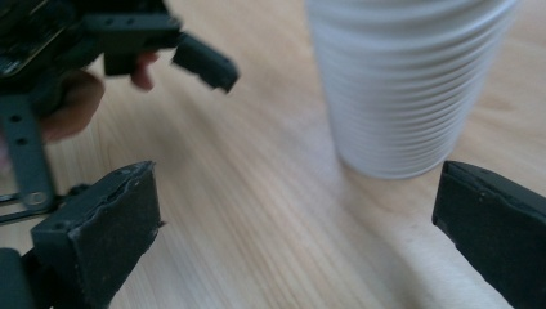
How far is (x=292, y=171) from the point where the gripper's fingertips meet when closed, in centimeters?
7.2

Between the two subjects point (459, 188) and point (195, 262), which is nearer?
point (459, 188)

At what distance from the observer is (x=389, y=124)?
0.12 meters

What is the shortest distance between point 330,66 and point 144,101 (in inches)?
8.66

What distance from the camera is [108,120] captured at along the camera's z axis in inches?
10.86

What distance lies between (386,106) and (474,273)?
9.1 centimetres

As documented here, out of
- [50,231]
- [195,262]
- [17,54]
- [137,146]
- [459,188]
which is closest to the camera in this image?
[50,231]

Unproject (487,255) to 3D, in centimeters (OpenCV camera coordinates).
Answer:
(5.5, 2.6, 7.1)

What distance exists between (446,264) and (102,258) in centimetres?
14.4

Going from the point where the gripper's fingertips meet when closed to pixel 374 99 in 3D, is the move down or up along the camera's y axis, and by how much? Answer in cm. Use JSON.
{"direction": "up", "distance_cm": 3.0}

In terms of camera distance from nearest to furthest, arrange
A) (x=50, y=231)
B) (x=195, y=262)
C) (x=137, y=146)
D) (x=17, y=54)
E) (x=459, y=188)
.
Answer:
(x=50, y=231)
(x=459, y=188)
(x=17, y=54)
(x=195, y=262)
(x=137, y=146)

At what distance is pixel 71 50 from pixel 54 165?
0.18 meters

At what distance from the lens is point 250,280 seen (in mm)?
158

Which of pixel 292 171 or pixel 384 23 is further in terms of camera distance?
pixel 292 171

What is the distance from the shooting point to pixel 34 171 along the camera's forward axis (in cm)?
10.8

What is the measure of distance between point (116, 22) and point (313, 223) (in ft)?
0.49

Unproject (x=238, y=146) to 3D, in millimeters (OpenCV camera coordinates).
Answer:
(-24, -7, 209)

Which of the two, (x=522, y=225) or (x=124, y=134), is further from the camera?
(x=124, y=134)

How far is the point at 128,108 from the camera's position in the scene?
27.6 cm

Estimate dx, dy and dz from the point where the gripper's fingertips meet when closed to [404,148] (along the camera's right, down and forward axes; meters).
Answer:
(0.055, -0.011, 0.022)

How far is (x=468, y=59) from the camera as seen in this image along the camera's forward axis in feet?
0.31

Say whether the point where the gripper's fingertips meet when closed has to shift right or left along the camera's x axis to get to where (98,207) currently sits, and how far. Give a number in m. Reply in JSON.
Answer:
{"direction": "left", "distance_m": 0.048}

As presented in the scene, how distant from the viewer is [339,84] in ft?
0.38

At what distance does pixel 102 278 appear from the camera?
2.49 inches

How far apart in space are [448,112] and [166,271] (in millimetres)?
178

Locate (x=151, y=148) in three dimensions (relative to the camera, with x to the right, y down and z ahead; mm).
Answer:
(-102, -5, 237)

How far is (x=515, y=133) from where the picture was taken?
15.4 centimetres
